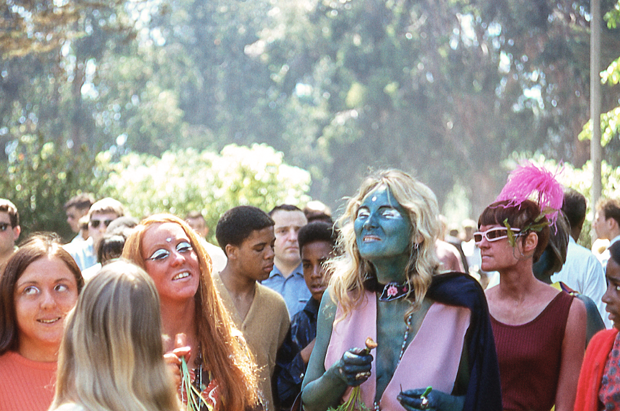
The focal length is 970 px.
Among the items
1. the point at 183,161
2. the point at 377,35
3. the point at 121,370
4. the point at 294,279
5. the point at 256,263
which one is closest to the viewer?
the point at 121,370

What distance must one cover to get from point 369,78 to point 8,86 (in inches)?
771

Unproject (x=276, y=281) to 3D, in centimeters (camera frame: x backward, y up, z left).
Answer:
(-788, -62, 27)

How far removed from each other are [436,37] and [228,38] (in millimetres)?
21648

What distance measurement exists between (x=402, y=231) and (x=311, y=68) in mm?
58859

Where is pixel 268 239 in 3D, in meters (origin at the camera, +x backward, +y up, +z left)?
(-6.05, -0.21, 0.26)

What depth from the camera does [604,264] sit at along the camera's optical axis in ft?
27.6

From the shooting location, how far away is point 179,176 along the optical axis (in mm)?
24497

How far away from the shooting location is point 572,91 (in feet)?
148

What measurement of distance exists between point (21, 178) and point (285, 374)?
16.6 metres

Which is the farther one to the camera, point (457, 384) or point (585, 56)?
point (585, 56)

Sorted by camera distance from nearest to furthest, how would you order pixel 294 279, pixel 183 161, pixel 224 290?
pixel 224 290, pixel 294 279, pixel 183 161

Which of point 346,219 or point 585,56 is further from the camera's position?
point 585,56

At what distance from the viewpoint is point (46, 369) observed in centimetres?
363

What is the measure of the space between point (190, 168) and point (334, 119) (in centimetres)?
3285

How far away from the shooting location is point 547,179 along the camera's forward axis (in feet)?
15.1

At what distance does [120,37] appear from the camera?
57.5m

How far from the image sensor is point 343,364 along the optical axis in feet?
11.4

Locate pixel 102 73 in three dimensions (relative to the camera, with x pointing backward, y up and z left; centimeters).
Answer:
(-5932, 800, 1260)

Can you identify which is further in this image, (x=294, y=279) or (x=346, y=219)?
(x=294, y=279)

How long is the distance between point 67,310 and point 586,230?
18.6 meters

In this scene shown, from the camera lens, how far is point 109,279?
285cm

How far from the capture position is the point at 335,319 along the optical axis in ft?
13.0
